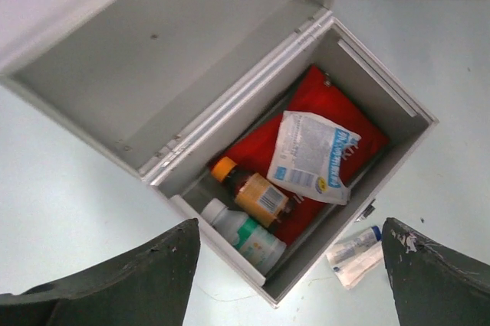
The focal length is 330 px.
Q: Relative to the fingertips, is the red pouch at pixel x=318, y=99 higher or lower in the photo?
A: higher
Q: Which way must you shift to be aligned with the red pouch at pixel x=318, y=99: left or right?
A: right
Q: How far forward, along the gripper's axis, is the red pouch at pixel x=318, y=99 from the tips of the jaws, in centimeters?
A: roughly 25 centimeters
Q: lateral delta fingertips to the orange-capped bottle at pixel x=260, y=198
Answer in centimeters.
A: left: 3 centimeters
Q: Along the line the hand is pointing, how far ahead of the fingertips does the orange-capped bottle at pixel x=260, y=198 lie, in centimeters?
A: roughly 14 centimeters
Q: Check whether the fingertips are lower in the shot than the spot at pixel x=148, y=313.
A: no
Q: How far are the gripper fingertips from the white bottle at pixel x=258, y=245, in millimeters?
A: roughly 223 millimeters
